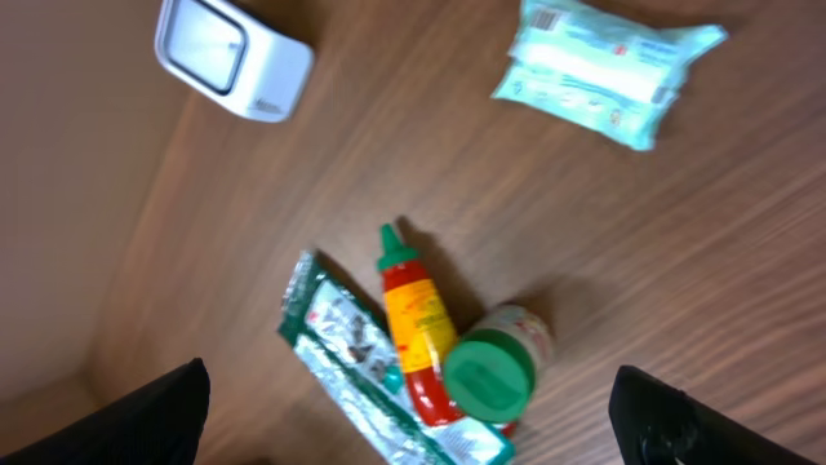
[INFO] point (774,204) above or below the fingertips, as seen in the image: Above.
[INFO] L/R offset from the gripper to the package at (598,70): 12 cm to the right.
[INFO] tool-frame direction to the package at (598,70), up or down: Up.
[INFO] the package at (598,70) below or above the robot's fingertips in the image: Above.
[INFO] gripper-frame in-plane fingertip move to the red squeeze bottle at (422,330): 1 cm to the right, 15 cm down.
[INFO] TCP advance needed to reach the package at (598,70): 22 cm.
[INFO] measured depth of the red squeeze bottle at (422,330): 36 cm.
